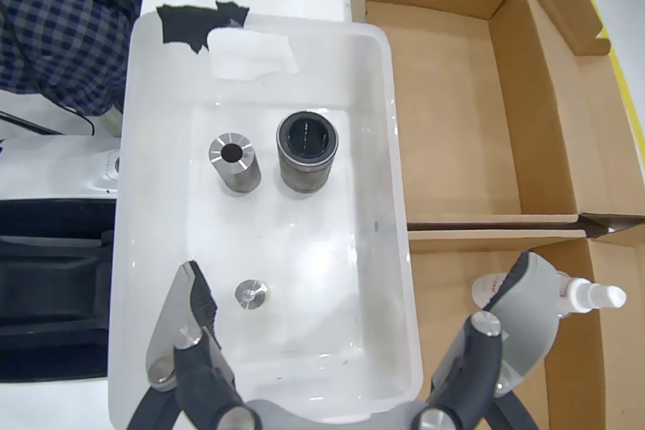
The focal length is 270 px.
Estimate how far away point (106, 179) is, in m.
0.462
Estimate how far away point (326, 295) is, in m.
0.279
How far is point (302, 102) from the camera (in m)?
0.297
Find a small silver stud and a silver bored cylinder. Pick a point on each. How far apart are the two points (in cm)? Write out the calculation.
Small silver stud: pixel (252, 295), depth ≈ 22.5 cm
Silver bored cylinder: pixel (234, 162), depth ≈ 23.2 cm
Gap in the image plane ≈ 11.5 cm
Depth gap = 23.2 - 22.5 = 0.7 cm
Distance = √(gap in the image plane² + depth gap²) = √(11.5² + 0.7²) = 11.5 cm
